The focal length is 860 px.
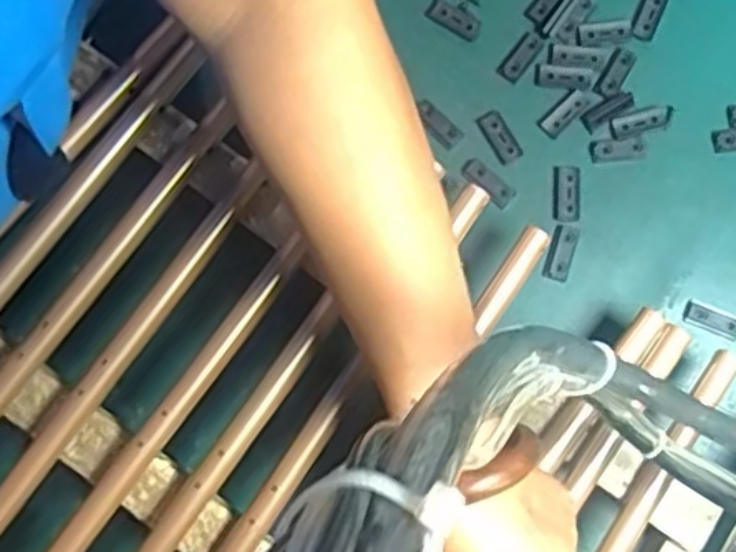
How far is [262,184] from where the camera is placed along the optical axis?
524 millimetres

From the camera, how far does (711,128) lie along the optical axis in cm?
54.5

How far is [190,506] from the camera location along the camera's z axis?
482mm

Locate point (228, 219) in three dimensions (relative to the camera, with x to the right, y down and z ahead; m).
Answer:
(-0.078, -0.035, 0.528)

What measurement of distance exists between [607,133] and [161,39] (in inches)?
11.20

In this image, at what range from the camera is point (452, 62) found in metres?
0.576

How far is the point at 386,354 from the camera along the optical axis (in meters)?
0.389

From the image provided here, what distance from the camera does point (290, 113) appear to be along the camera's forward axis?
359 millimetres

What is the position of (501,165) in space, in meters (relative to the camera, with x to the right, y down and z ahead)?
(0.090, -0.073, 0.558)

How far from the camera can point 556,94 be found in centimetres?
56.4

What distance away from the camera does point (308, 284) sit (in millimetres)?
568

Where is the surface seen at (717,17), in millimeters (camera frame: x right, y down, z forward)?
(242, -179, 556)

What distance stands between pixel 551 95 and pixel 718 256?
15.4 centimetres

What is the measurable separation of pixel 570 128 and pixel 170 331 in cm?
29.2

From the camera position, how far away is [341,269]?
15.05 inches
